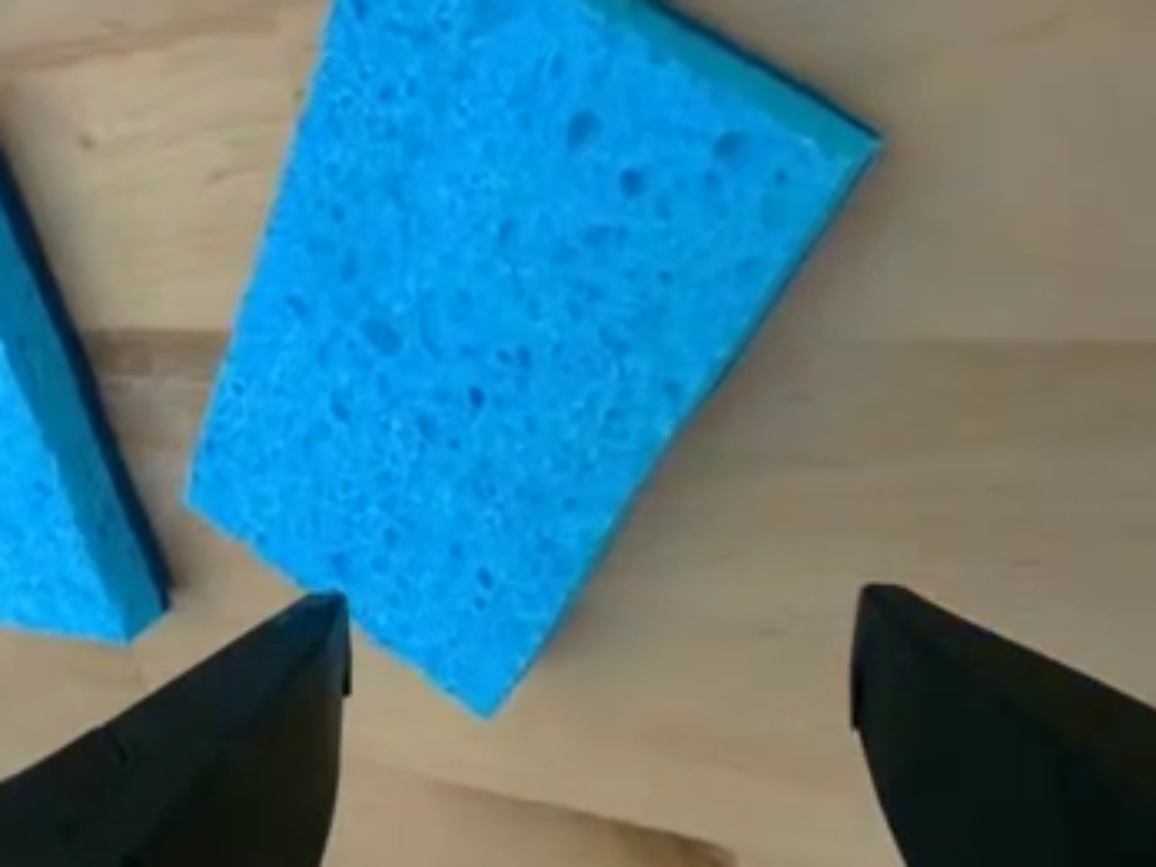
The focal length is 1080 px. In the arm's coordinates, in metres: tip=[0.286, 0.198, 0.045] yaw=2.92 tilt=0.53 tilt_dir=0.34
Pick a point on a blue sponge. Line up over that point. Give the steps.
Blue sponge: at (566, 181)
Spot straight below the gripper: (721, 401)
Error right in the image ~ -0.018 m
Error up in the image ~ 0.033 m
Image right, in the arm's axes = (cos(yaw), sin(yaw)) = (cos(2.92), sin(2.92)) = (-0.976, 0.220)
Image up, in the arm's axes = (-sin(yaw), cos(yaw)) = (-0.220, -0.976)
Move = error right * image right + error up * image up = -0.018 * (-0.976, 0.220) + 0.033 * (-0.220, -0.976) = (0.010, -0.036) m
New position = tip + move = (0.286, 0.198) + (0.010, -0.036) = (0.296, 0.162) m
Distance to move = sqrt(0.010**2 + (-0.036)**2) = 0.037 m
Already lined up (within 0.02 m)? 0.037 >= 0.02, so no
